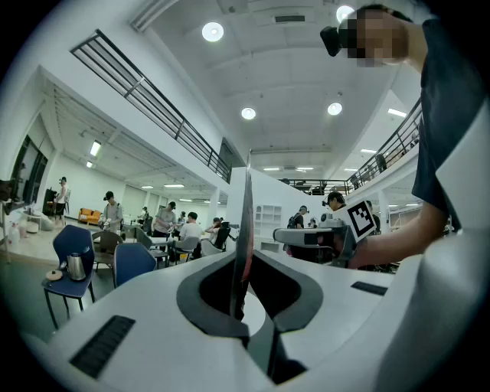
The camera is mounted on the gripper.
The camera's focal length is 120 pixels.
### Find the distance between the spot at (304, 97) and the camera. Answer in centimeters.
Estimated at 383.6 centimeters.

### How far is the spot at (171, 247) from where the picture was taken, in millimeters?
The spot at (171, 247) sits about 2160 millimeters away.

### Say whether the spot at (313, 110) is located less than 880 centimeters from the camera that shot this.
Yes.

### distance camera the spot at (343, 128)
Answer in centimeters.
The spot at (343, 128) sits about 448.1 centimeters away.

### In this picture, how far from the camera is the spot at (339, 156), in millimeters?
That's 6452 millimeters.

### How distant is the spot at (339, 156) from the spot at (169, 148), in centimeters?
~919.8 centimeters

